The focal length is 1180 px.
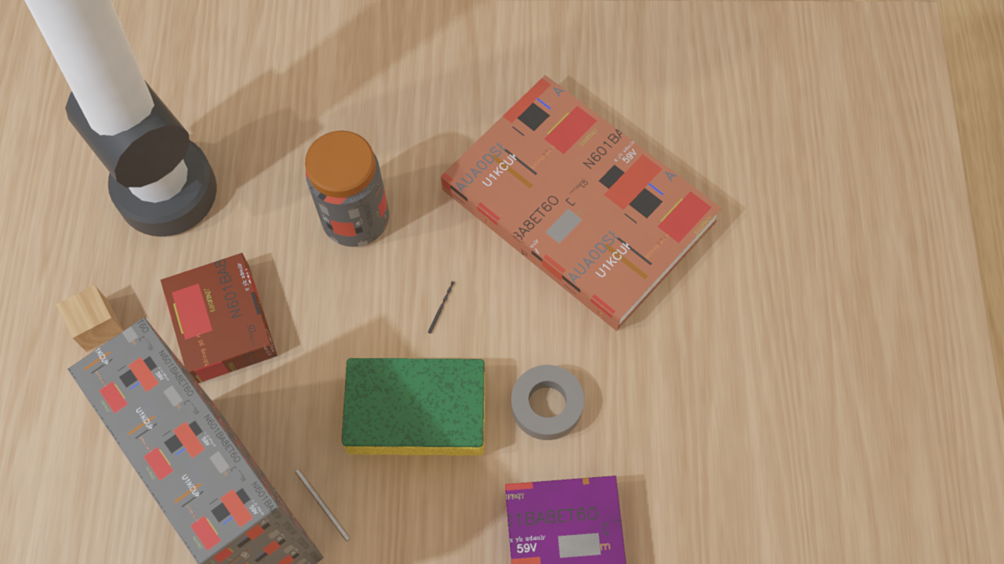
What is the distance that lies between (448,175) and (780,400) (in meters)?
0.349

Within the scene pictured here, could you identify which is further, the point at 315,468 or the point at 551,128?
the point at 551,128

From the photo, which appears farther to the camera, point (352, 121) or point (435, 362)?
point (352, 121)

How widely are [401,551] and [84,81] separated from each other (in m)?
0.437

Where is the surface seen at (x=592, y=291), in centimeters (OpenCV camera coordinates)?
(7.7, 0.8, 101.0)

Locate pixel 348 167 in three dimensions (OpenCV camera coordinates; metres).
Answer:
(-0.125, -0.094, 0.963)

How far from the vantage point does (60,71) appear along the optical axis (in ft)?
3.710

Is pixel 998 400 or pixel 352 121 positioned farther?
pixel 352 121

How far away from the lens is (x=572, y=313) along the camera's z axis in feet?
3.383

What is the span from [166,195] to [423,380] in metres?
0.283

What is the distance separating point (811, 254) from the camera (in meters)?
1.051

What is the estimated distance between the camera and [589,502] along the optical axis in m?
0.938

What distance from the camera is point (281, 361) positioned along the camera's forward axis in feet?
3.335

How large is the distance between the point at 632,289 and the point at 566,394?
108 millimetres

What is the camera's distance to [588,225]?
40.70 inches

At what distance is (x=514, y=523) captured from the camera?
0.932 meters

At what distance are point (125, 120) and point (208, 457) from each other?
29.4 centimetres

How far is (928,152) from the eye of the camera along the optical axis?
108.9 cm

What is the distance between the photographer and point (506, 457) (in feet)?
3.222

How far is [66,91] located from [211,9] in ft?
0.521

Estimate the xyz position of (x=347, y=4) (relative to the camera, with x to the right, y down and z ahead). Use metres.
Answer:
(-0.152, -0.272, 1.158)
